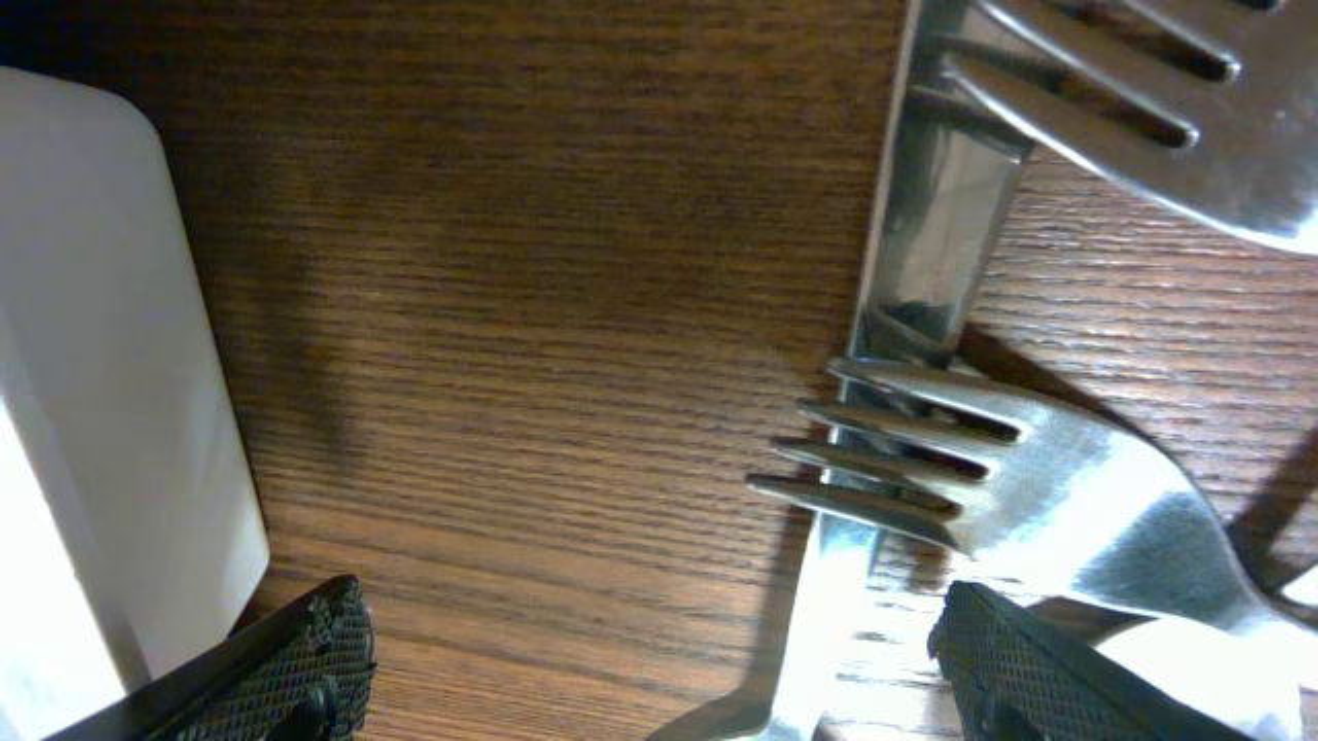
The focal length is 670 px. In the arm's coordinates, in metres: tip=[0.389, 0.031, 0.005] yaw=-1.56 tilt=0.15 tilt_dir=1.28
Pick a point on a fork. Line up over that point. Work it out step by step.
Fork: at (1055, 497)
Where the gripper would land: (665, 551)
Error right in the image ≈ 0.053 m
Error up in the image ≈ 0.018 m
Image right, in the arm's axes = (cos(yaw), sin(yaw)) = (cos(-1.56), sin(-1.56)) = (0.011, -1.000)
Image up, in the arm's axes = (-sin(yaw), cos(yaw)) = (1.000, 0.011)
Move = error right · image right + error up · image up = 0.053 · (0.011, -1.000) + 0.018 · (1.000, 0.011) = (0.019, -0.053) m
Goal = tip + move = (0.389, 0.031) + (0.019, -0.053) = (0.408, -0.022) m
Distance to move = √(0.019² + (-0.053)²) = 0.056 m
Already lined up (within 0.02 m)? 0.056 ≥ 0.02, so no
